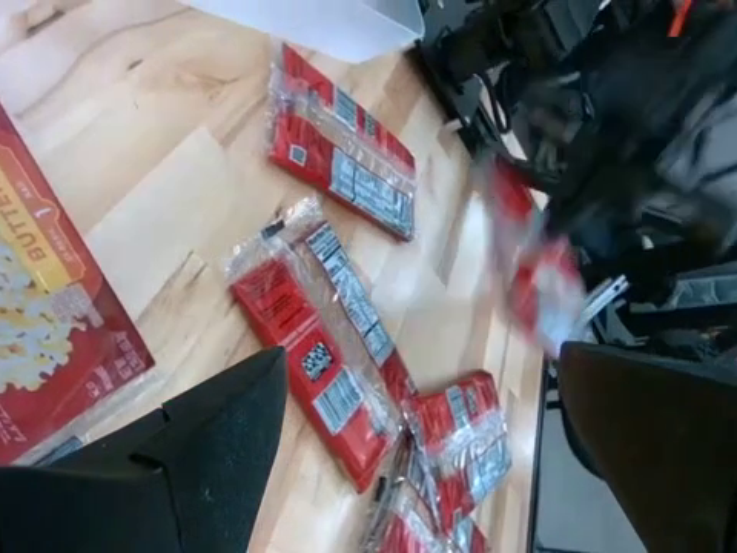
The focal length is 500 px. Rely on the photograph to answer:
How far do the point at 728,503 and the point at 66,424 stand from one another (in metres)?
0.223

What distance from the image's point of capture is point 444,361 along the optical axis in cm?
48.3

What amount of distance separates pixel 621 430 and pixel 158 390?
22.6 cm

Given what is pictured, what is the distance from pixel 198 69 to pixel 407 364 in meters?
0.277

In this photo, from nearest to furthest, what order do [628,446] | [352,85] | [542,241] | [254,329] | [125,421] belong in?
1. [628,446]
2. [125,421]
3. [254,329]
4. [542,241]
5. [352,85]

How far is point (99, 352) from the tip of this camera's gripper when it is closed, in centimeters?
17.3

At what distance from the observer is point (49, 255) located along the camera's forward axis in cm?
21.5

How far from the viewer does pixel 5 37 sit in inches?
9.39

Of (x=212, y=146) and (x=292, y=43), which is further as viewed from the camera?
(x=292, y=43)

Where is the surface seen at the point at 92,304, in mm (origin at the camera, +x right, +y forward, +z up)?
(-124, 224, -13)

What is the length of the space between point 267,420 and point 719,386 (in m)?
0.076

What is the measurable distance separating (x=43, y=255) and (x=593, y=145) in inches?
13.20

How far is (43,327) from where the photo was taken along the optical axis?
8.10 inches

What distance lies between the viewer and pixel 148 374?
24.1cm

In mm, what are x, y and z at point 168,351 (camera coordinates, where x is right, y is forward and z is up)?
(-105, 260, -39)

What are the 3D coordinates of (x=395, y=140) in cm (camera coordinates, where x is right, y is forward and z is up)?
(2.7, 49.1, 13.4)

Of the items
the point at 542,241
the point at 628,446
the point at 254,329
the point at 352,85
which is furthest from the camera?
the point at 352,85

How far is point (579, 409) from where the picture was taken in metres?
0.098

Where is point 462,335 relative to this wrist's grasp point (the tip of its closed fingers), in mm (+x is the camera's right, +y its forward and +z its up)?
(89, 419, -43)

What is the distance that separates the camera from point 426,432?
0.388 metres

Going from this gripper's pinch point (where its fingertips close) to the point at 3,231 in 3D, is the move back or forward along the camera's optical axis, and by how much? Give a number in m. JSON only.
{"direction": "forward", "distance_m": 0.094}

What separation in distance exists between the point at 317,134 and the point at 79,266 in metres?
0.217

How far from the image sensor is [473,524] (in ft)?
1.424

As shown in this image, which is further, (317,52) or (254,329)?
(317,52)

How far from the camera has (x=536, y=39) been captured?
547 millimetres

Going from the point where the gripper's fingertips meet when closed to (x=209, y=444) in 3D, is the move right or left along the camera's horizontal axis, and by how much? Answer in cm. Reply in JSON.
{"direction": "left", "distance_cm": 3.6}
